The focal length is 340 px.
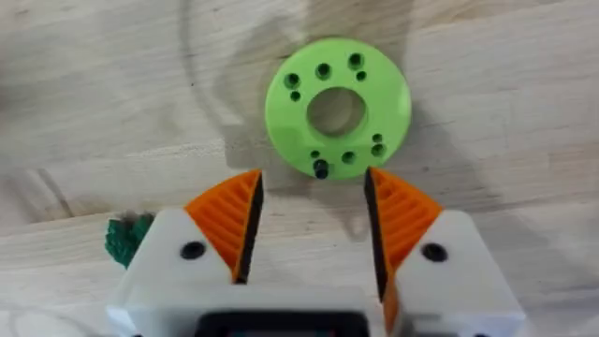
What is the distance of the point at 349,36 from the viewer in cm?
20.7

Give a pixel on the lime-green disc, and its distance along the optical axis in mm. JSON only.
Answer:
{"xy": [338, 104], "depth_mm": 223}

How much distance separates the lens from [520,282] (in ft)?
0.925

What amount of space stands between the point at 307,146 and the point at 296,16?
78 mm

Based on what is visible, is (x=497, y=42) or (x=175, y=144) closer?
(x=497, y=42)

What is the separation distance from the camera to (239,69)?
0.720 feet

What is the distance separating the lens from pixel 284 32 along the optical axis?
0.682ft

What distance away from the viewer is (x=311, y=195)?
25.7 cm

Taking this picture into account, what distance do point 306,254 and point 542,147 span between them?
187 mm

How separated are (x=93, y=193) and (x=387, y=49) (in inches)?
9.53

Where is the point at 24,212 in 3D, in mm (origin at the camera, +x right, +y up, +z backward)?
(-228, -40, -279)

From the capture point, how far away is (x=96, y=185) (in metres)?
0.264

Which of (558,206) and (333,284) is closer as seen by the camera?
(558,206)

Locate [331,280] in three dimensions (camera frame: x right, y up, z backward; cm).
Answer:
(2.4, -10.0, -29.2)

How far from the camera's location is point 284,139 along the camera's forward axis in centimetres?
21.6

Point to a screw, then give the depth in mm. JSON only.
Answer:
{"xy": [321, 169], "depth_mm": 219}

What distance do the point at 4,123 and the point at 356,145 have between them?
9.84 inches

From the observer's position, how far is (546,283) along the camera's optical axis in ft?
0.922
